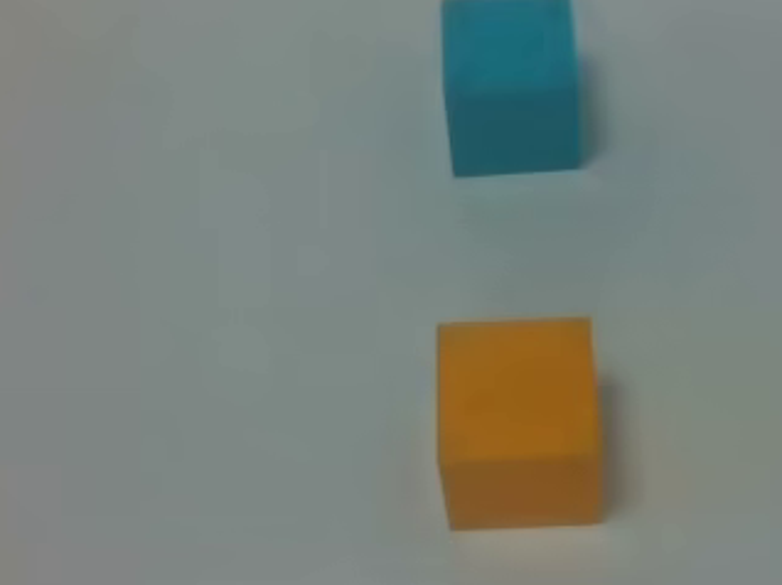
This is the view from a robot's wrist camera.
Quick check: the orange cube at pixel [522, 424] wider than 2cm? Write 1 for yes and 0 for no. 1
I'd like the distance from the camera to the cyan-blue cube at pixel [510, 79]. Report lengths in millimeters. 433
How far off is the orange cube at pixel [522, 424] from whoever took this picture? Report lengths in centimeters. 36
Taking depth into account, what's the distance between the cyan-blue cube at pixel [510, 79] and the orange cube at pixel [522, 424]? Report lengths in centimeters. 12
